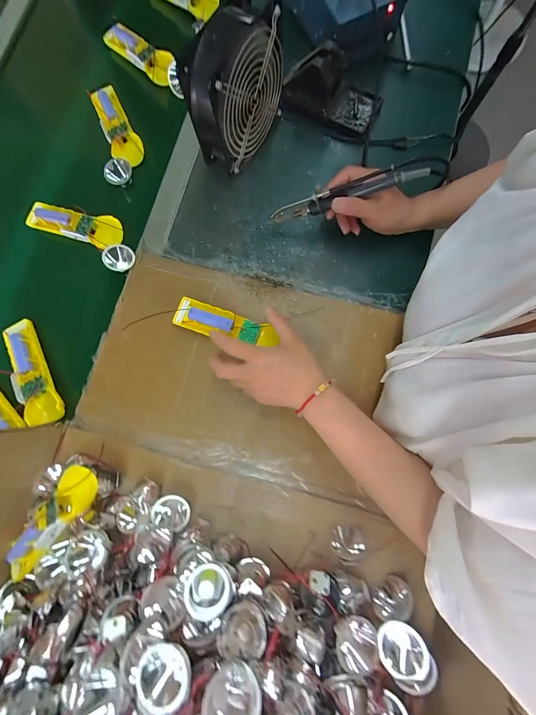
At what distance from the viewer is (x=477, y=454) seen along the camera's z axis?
185 mm

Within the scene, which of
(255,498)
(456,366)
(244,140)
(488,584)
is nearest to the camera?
(488,584)

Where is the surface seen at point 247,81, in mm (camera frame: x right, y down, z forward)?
(-26, -349, 362)

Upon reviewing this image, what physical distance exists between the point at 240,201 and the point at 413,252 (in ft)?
0.88

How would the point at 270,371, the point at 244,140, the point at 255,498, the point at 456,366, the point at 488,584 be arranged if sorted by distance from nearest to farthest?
the point at 488,584, the point at 456,366, the point at 270,371, the point at 255,498, the point at 244,140

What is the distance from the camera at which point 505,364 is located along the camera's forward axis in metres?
0.19

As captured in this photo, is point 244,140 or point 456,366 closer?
point 456,366

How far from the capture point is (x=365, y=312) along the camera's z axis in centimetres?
40.5

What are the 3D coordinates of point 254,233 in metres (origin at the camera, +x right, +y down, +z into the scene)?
(-0.021, -0.190, 0.440)

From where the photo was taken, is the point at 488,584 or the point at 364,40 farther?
the point at 364,40

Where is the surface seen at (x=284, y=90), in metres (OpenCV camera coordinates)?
(0.023, -0.386, 0.414)

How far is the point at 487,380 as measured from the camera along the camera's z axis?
0.665 ft

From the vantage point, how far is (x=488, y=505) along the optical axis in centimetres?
15.4

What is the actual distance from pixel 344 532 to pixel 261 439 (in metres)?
0.14

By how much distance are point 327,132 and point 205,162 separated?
195 mm

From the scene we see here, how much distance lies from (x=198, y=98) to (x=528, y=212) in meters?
0.38

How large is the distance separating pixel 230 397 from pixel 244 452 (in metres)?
0.07

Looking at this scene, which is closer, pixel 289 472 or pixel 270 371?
pixel 270 371

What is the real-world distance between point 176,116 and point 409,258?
44.7cm

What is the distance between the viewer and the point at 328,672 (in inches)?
11.03

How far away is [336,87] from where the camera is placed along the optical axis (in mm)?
416

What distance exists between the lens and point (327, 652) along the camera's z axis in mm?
291

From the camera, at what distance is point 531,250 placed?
201mm
